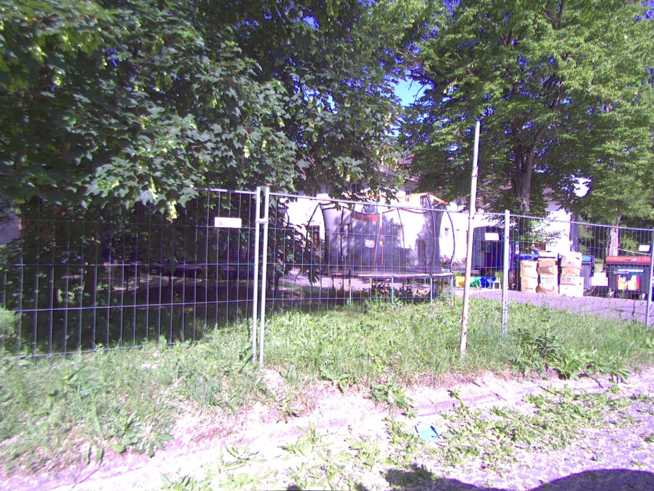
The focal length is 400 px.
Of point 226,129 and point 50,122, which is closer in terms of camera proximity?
point 50,122

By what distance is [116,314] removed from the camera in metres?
6.05

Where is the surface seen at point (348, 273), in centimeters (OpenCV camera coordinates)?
(46, 61, 905)

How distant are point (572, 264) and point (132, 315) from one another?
14.8 m

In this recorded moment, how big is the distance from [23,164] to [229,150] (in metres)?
1.96

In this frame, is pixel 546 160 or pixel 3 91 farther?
pixel 546 160

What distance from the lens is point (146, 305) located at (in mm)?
8271

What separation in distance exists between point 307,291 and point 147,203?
959cm

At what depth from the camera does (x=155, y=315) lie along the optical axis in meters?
6.65

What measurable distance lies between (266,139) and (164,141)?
1.86 m

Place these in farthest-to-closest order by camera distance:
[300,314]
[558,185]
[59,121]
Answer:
1. [558,185]
2. [300,314]
3. [59,121]

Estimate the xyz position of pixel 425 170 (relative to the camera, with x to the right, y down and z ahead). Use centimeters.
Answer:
(424, -314, 1774)

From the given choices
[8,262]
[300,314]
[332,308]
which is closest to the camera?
[8,262]

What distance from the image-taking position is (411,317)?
6.66 m

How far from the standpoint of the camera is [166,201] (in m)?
3.01

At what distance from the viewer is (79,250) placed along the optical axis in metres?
4.77

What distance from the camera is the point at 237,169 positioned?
14.5 ft

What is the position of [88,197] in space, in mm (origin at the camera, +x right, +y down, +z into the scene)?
(-1752, -335, 2866)

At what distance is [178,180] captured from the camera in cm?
324

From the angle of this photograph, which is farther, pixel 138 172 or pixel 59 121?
pixel 138 172

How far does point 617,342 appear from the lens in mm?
5845

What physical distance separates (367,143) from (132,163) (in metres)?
2.73

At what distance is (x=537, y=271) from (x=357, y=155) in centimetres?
1263
